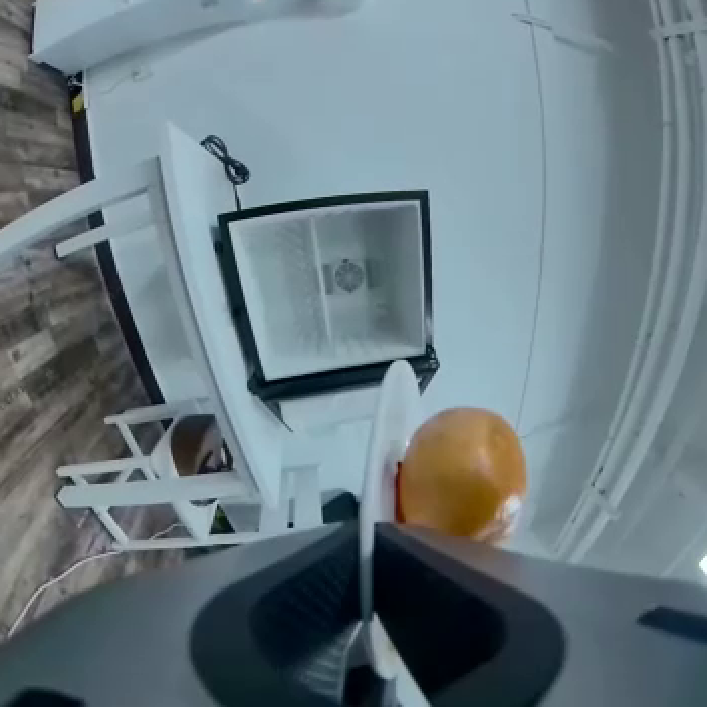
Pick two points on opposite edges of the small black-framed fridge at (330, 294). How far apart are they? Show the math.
Actual size ≈ 44.4 cm
Endpoints: (321, 197), (339, 387)
Size in the image = sqrt((339 - 321)^2 + (387 - 197)^2) = 191 px
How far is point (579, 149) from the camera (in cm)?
119.9
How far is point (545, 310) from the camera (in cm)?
159.9
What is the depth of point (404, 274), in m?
0.80
